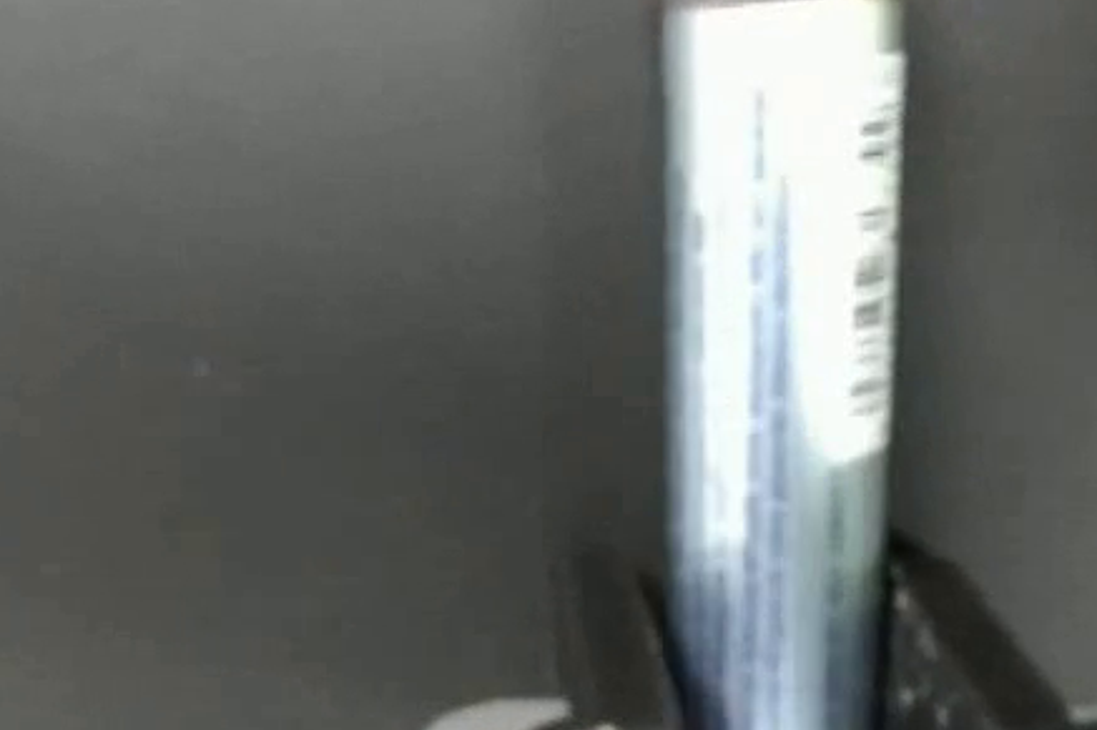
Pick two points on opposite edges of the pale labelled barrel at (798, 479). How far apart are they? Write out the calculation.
Physical size: about 1.8 cm
Opposite edges: (668, 479), (887, 479)
Apparent size = 887 - 668 = 219 px
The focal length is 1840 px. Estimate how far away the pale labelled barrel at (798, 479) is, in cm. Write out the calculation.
Depth = focal length * physical size / apparent size = 1840 * 1.8 / 219 = 15.1 cm
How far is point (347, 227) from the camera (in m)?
0.166
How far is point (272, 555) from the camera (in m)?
0.175
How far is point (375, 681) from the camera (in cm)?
17.8
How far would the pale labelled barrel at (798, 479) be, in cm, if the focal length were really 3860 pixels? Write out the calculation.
Depth = focal length * physical size / apparent size = 3860 * 1.8 / 219 = 31.7 cm
